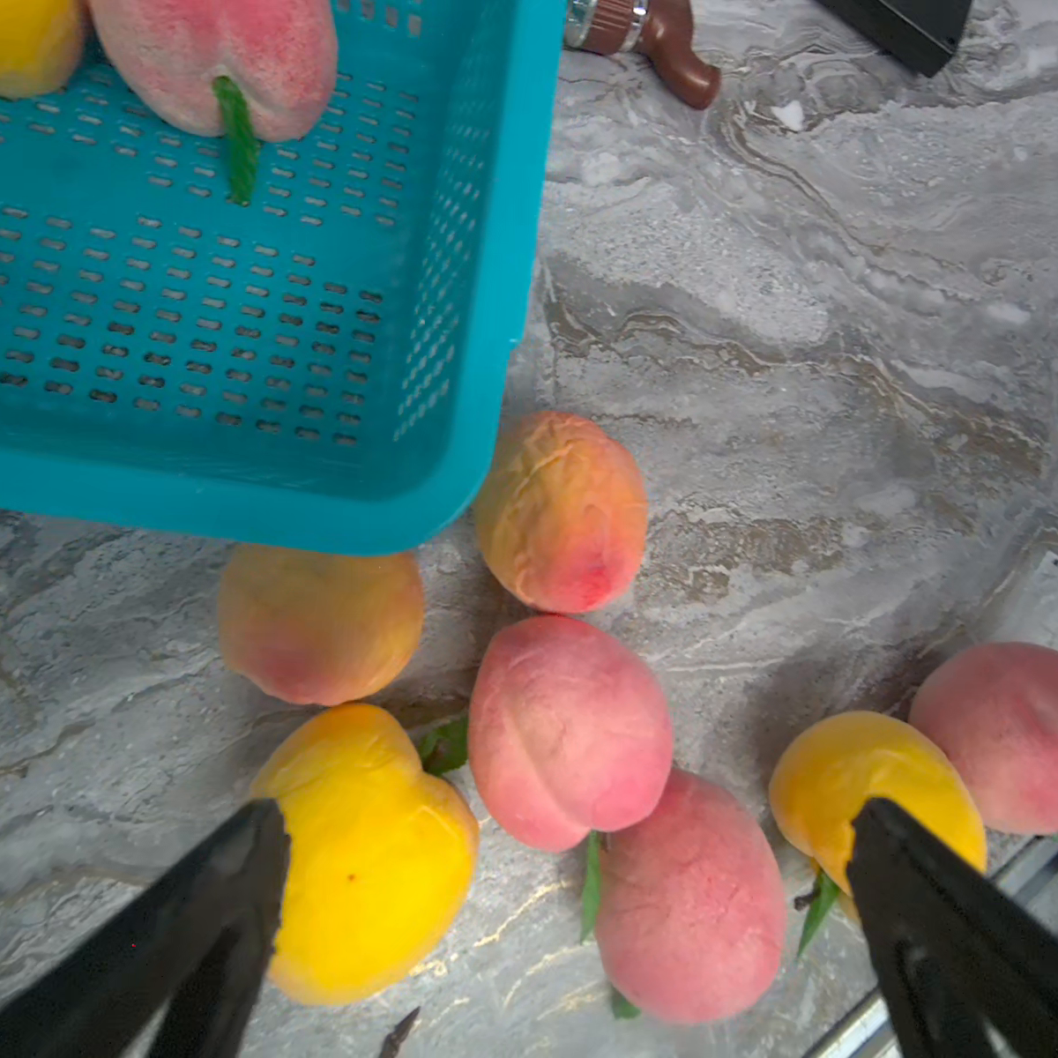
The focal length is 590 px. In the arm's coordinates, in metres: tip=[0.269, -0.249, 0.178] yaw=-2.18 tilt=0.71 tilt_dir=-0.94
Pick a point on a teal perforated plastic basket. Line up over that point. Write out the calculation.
Teal perforated plastic basket: pixel (108, 486)
Where the gripper would land: (485, 726)
Error right in the picture ≈ -0.097 m
Error up in the picture ≈ 0.062 m
Picture right, in the arm's axes = (cos(yaw), sin(yaw)) = (cos(-2.18), sin(-2.18)) = (-0.572, -0.820)
Picture up, in the arm's axes = (-sin(yaw), cos(yaw)) = (0.820, -0.572)
Move = error right × picture right + error up × picture up = -0.097 × (-0.572, -0.820) + 0.062 × (0.820, -0.572) = (0.106, 0.044) m
New position = tip + move = (0.269, -0.249) + (0.106, 0.044) = (0.375, -0.205) m
Distance to move = √(0.106² + 0.044²) = 0.115 m
Lined up already (within 0.02 m)? 0.115 ≥ 0.02, so no
